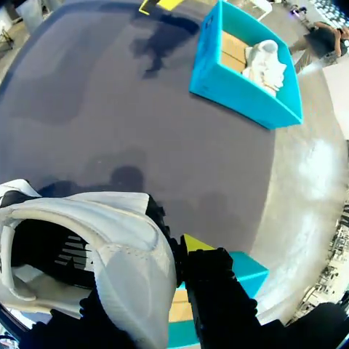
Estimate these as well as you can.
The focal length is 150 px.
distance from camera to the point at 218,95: 32.7 cm
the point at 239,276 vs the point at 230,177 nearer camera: the point at 239,276
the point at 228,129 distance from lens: 38.2 cm
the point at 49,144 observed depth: 26.3 cm
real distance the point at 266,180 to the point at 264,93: 28.8 cm
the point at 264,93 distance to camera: 25.1 cm
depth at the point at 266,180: 43.7 cm
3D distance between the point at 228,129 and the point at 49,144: 45.2 cm
